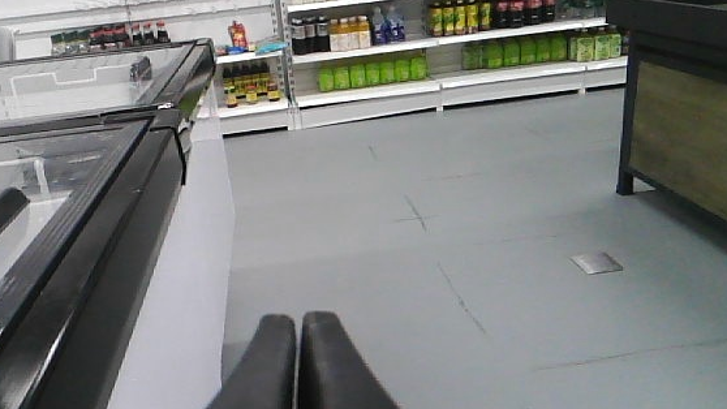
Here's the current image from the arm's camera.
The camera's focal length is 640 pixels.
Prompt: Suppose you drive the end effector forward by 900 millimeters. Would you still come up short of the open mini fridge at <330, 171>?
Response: I don't see any open mini fridge in this image.

